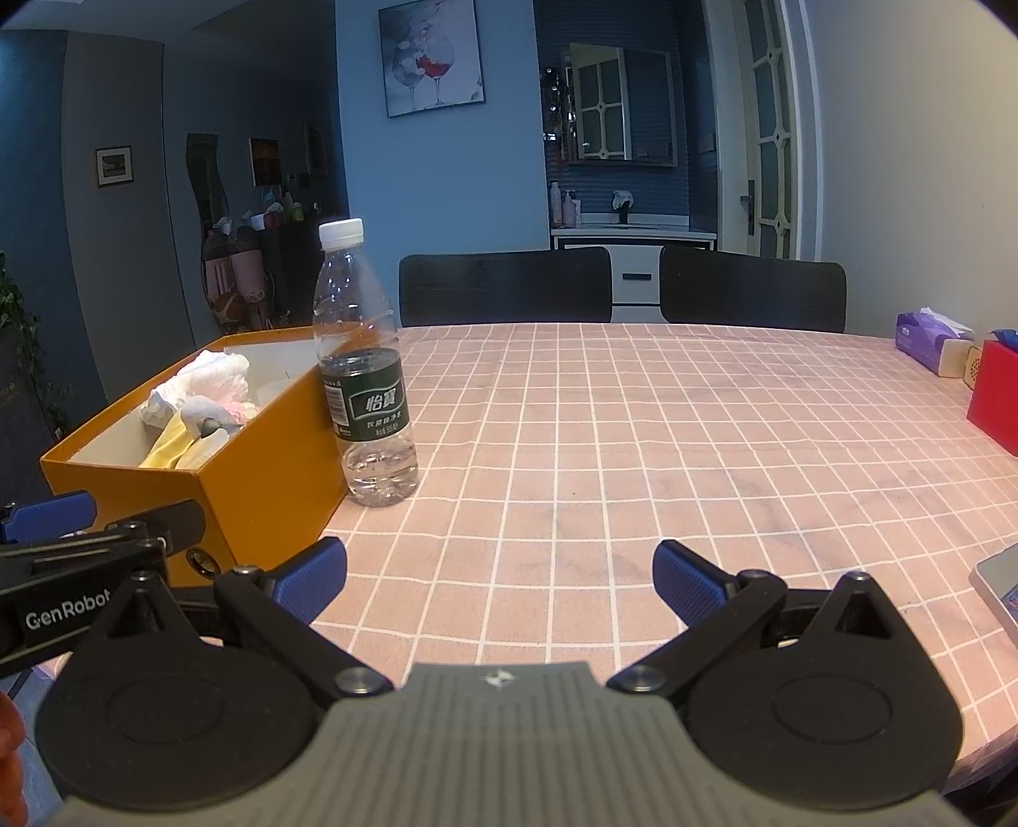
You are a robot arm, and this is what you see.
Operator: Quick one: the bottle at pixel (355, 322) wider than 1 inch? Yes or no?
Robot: yes
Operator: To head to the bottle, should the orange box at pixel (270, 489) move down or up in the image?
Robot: up
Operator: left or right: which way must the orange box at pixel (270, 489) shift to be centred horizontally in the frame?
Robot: right
